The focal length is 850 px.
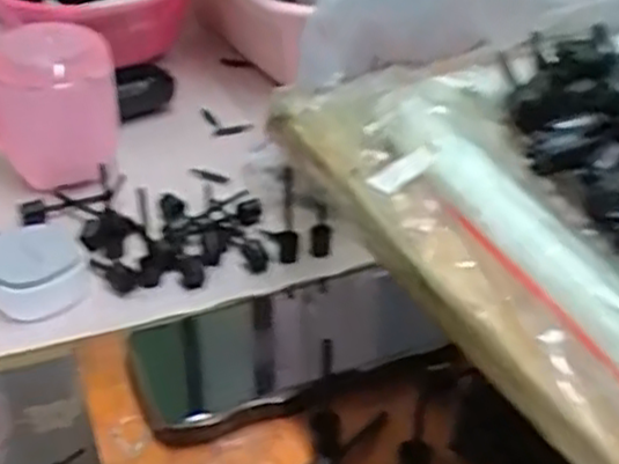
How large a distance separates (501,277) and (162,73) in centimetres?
45.6

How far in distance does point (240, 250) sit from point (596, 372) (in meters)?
0.315

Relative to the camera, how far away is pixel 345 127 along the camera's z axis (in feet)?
1.149

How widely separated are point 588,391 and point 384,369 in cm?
19.5

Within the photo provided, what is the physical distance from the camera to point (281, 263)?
51.2 cm

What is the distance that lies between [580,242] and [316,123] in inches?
5.26

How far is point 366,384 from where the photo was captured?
416mm

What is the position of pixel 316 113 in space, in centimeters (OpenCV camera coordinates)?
(0.3, -5.2, 37.3)

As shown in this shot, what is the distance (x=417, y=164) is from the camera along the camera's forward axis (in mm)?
319

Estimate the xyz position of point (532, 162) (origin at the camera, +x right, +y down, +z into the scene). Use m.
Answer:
(0.081, -0.025, 0.309)

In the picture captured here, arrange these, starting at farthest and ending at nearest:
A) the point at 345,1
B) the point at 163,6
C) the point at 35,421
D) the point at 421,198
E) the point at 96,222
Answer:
the point at 35,421, the point at 163,6, the point at 96,222, the point at 345,1, the point at 421,198

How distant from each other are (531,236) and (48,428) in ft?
3.866

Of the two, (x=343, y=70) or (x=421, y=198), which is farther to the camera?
(x=343, y=70)

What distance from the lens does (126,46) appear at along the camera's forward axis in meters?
0.695

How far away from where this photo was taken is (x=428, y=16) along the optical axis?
501mm

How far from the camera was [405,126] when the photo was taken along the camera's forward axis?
0.337 meters

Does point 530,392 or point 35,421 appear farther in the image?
point 35,421

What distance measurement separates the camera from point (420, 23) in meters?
0.503

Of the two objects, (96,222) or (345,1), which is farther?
(96,222)

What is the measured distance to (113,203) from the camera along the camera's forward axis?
0.548 meters

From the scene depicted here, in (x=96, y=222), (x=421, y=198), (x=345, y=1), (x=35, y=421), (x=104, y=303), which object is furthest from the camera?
(x=35, y=421)

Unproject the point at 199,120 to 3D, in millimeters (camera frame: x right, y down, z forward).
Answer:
(-84, -85, 651)
